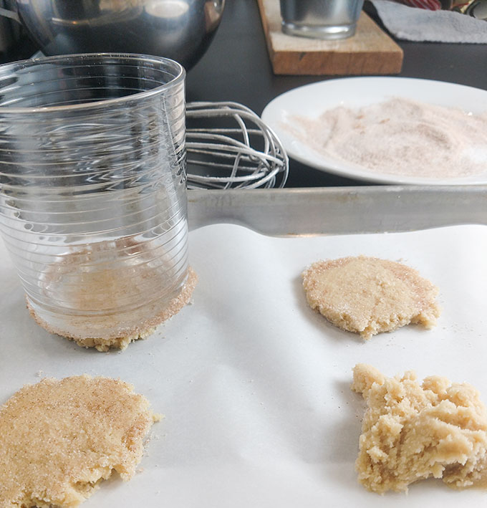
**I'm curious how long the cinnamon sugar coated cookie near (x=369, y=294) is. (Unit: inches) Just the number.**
2.6

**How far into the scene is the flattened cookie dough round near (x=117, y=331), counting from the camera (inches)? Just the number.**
13.6

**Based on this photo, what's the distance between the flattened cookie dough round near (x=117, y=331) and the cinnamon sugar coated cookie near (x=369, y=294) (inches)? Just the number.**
4.9

